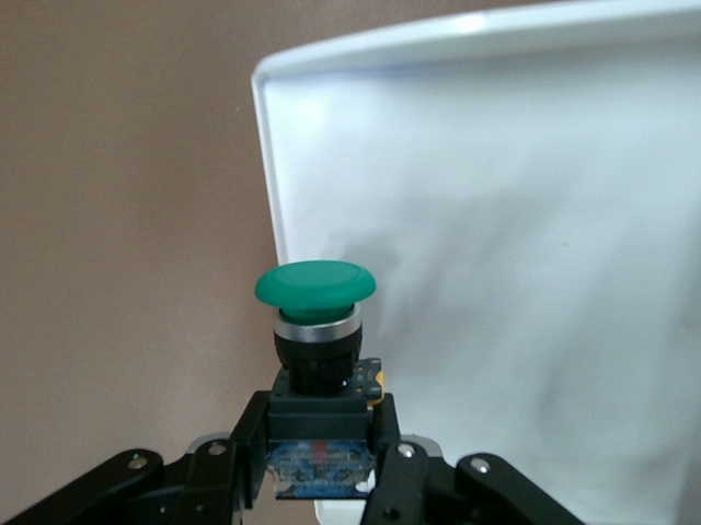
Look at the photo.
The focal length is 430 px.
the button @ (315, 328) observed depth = 129 millimeters.
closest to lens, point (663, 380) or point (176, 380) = Point (663, 380).
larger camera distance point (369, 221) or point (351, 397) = Point (369, 221).
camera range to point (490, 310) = 220 millimeters.
